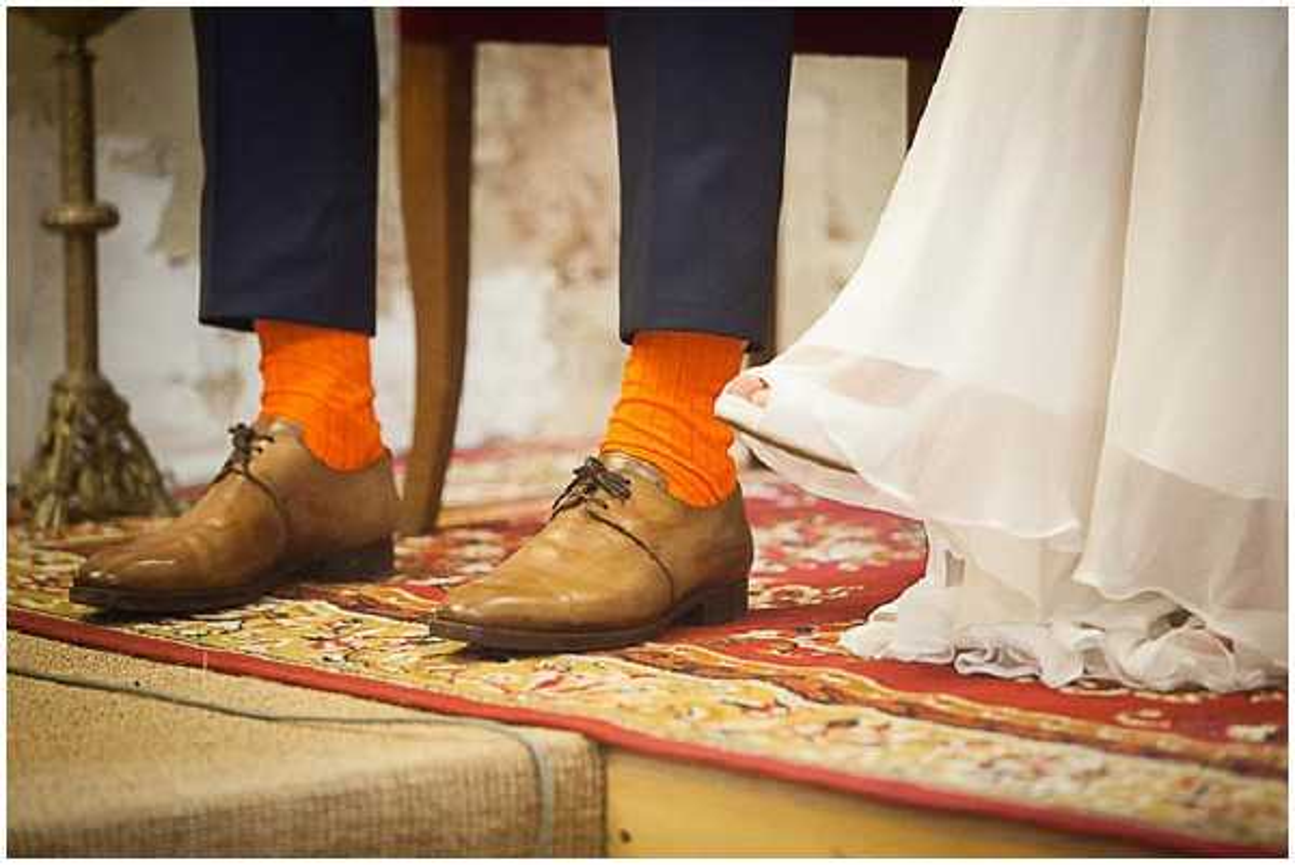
**So how far away from us is the navy blue trouser in this picture?
Options: 2.14 m | 1.32 m**
2.14 m

**So how far away from us is the wooden chair leg @ [434, 255] in this picture?
Options: 2.58 m | 1.82 m**
2.58 m

**So how far away from us is the brown leather shoe @ [253, 531] in this picture?
Options: 2.01 m | 8.48 m | 4.13 m**
2.01 m

**So how far away from us is the shoe sole @ [249, 592] in this picture?
Options: 0.49 m | 0.99 m | 2.01 m**
2.01 m

**So how far away from us is the brass candlestick in this picture?
Options: 4.65 m | 1.57 m | 2.71 m**
2.71 m

**So how far away from us is the orange sock @ [678, 410] in this picture?
Options: 1.90 m | 0.87 m | 9.00 m | 4.13 m**
1.90 m

